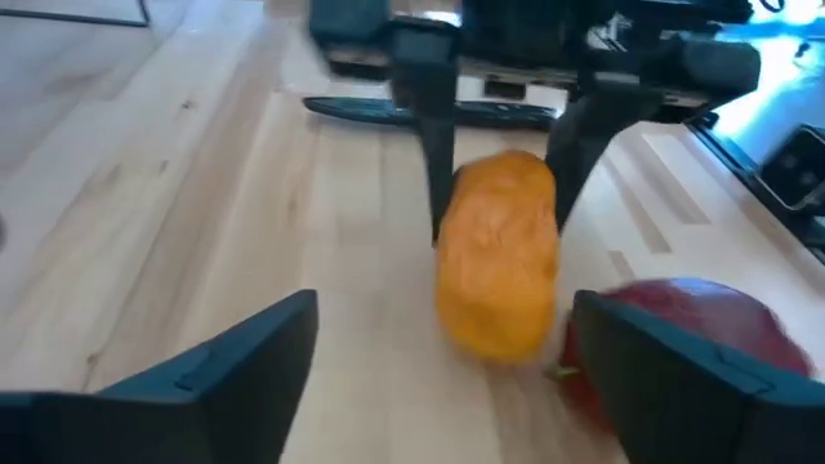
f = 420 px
Looking at the image, how far left or right of the fingertips is the orange fruit near <499, 251> (cm)? Round it. Digits only. Use signs: + is right. -> 2
Approach-axis distance from fingertips to the orange fruit near <499, 251>, please. (Unit: cm) Round it. Digits only. -> 5
